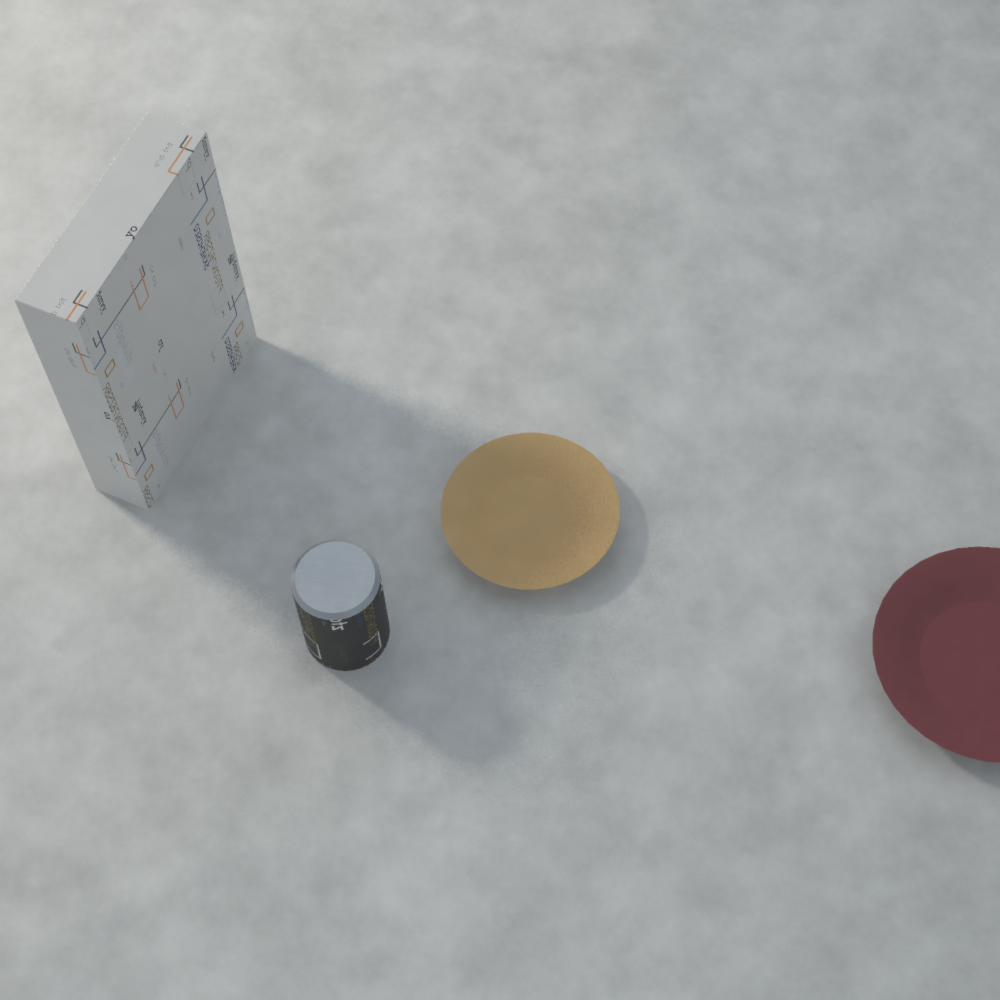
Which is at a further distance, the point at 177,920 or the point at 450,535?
the point at 450,535

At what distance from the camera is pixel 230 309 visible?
171.0 cm

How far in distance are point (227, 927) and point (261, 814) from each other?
97 millimetres

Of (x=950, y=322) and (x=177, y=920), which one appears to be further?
(x=950, y=322)

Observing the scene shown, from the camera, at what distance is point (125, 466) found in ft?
5.377

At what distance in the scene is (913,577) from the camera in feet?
5.332

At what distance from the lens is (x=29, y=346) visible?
1.794 m

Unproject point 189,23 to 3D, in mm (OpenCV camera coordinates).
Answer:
(-329, -505, 1992)

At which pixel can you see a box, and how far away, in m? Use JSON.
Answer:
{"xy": [142, 310], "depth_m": 1.542}

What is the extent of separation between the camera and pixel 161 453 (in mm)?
1682

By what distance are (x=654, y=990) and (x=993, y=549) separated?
48.6 centimetres

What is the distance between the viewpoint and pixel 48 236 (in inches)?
73.15

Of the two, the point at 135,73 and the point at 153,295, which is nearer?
the point at 153,295

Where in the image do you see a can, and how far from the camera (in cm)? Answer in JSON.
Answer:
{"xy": [341, 604], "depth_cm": 152.8}

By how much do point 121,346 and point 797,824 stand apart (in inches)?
26.64

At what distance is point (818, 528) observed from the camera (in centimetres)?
167.5

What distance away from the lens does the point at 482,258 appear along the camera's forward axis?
1831 mm

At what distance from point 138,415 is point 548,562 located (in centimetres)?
37.8

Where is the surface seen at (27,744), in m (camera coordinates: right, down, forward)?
(-0.401, 0.207, 1.593)
